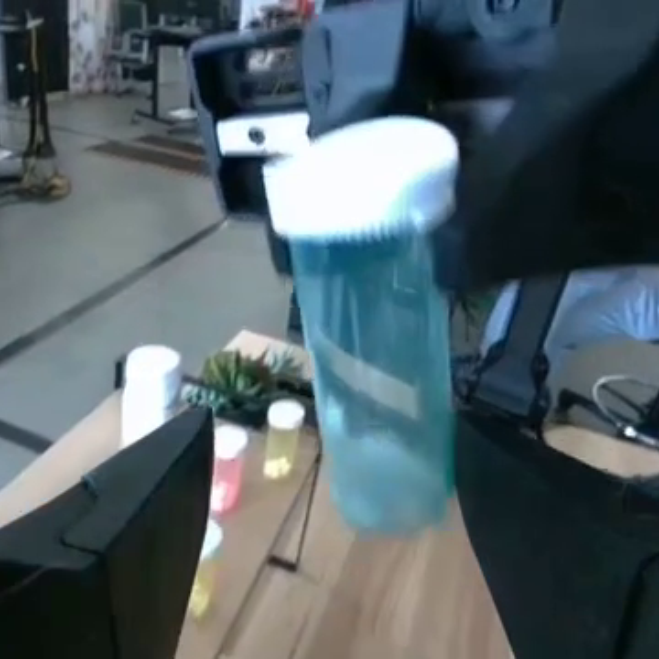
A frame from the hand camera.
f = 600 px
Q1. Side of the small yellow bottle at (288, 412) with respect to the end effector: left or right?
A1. left

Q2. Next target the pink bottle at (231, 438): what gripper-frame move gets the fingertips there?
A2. left by 5.3 cm / down by 16.0 cm / forward by 27.8 cm

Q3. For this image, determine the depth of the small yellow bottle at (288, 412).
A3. roughly 45.8 cm

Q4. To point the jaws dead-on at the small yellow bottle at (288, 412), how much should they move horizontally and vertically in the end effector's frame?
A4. left by 1.2 cm / down by 15.7 cm

